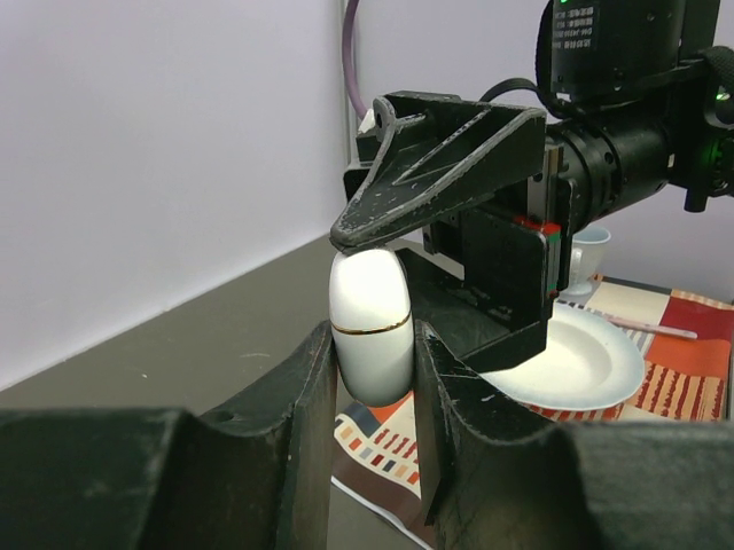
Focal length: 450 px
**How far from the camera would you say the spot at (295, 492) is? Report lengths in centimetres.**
About 6.9 cm.

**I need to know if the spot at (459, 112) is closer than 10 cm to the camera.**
Nope.

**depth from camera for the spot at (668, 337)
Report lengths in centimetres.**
About 59.3 cm.

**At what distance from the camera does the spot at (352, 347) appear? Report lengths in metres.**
About 0.118 m.

